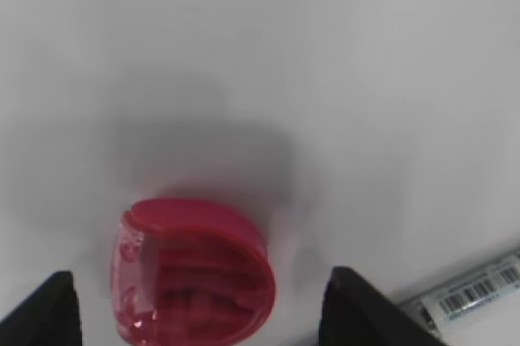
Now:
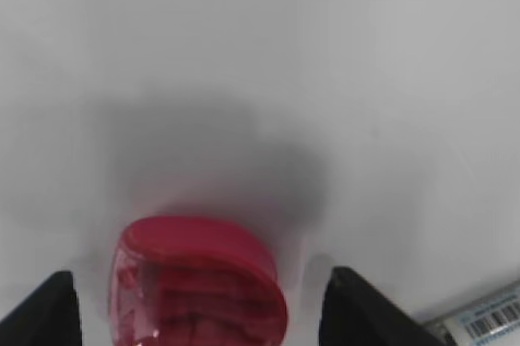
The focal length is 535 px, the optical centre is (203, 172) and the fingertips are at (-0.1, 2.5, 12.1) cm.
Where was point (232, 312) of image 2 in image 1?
[224, 285]
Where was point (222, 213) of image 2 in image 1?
[216, 197]
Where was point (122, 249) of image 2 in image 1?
[125, 227]
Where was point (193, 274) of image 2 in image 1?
[190, 250]
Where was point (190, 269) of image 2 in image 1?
[187, 246]
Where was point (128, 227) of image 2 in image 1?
[129, 209]
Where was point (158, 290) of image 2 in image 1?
[157, 266]
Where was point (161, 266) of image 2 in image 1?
[160, 244]
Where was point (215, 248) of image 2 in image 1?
[210, 226]
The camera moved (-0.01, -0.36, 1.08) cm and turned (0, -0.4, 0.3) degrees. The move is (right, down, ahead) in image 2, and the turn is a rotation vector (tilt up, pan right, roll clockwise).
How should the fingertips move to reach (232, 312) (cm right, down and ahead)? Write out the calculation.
Same point in image 1: (224, 285)
Lens distortion: small
Corrected for the turn = (224, 285) rotated by (0, 0.4, -0.3) degrees = (228, 285)
Disparity in y = 285 − 312 = -27 px
Pixels from centre = 285 − 172 = 113 px
Depth = (focal length × move down − pixels from centre × move ahead) / disparity = (535 × (-0.36) − 113 × 1.08) / (-27) = (-192.6 − 122.04) / (-27) = -314.64 / (-27) = 11.7 cm
Right of the camera = (x − centre x) × depth / focal length = (232 − 203) × 11.7 / 535 = 0.6 cm
Down from the camera = (y − centre y) × depth / focal length = (312 − 172) × 11.7 / 535 = 3.1 cm
From the fingertips = (right, down, depth) − fingertips = (0.6, 3.1, 11.7) − (-0.1, 2.5, 12.1) = (0.7, 0.6, -0.4) cm
Between the fingers? yes
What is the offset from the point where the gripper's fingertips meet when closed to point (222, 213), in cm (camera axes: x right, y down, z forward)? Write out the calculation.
Same point in image 1: (216, 197)
Lens distortion: small
Corrected for the turn = (216, 197) rotated by (0, 0.4, -0.3) degrees = (220, 197)
Disparity in y = 197 − 213 = -16 px
Pixels from centre = 197 − 172 = 25 px
Depth = (focal length × move down − pixels from centre × move ahead) / disparity = (535 × (-0.36) − 25 × 1.08) / (-16) = (-192.6 − 27) / (-16) = -219.6 / (-16) = 13.7 cm
Right of the camera = (x − centre x) × depth / focal length = (222 − 203) × 13.7 / 535 = 0.5 cm
Down from the camera = (y − centre y) × depth / focal length = (213 − 172) × 13.7 / 535 = 1.0 cm
From the fingertips = (right, down, depth) − fingertips = (0.5, 1.0, 13.7) − (-0.1, 2.5, 12.1) = (0.6, -1.5, 1.6) cm
Between the fingers? no
